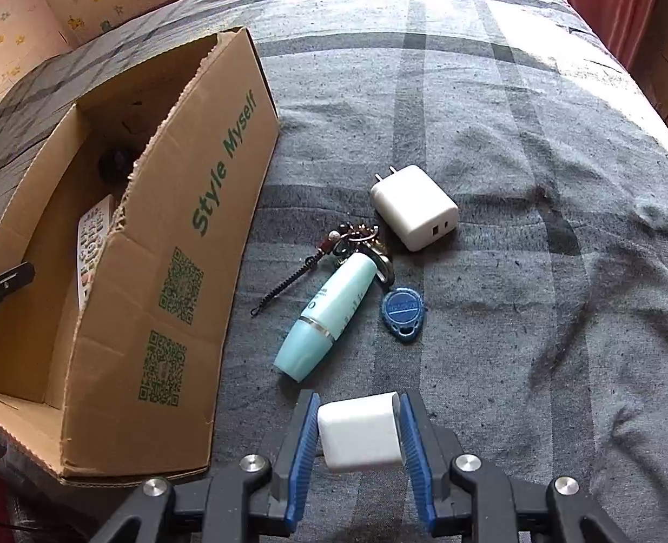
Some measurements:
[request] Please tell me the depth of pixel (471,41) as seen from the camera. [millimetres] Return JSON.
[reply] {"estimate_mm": 347}
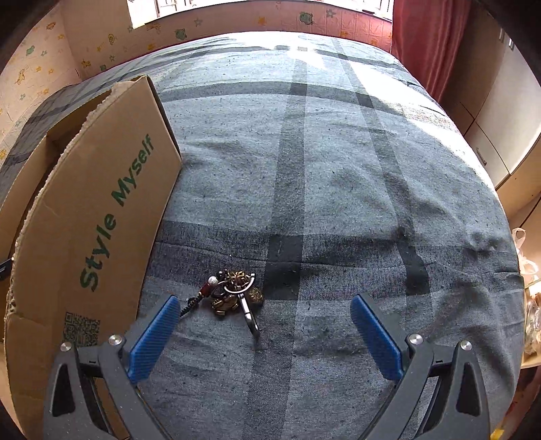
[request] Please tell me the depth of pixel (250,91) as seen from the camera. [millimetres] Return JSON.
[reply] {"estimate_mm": 287}
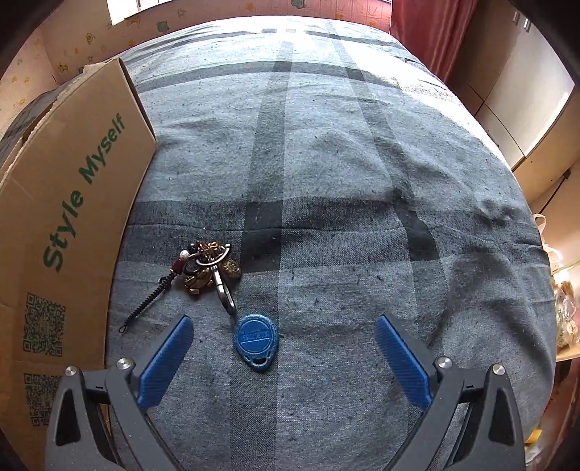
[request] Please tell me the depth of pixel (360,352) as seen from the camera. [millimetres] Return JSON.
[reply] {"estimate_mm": 120}
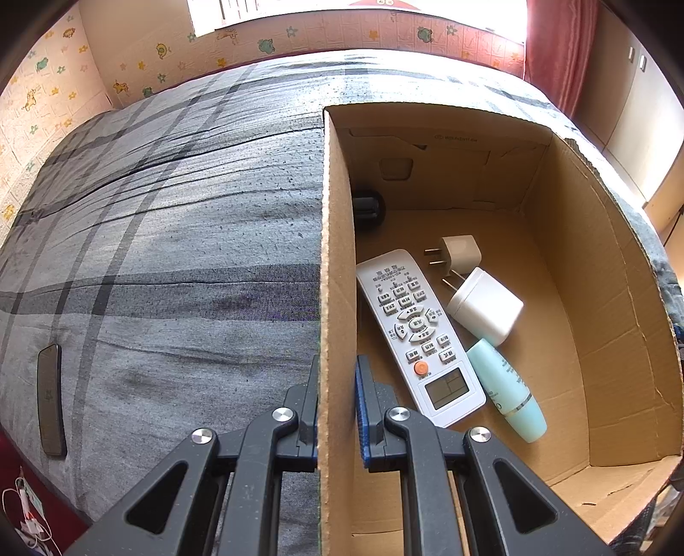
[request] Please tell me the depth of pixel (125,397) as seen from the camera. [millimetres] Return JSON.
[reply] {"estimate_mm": 173}
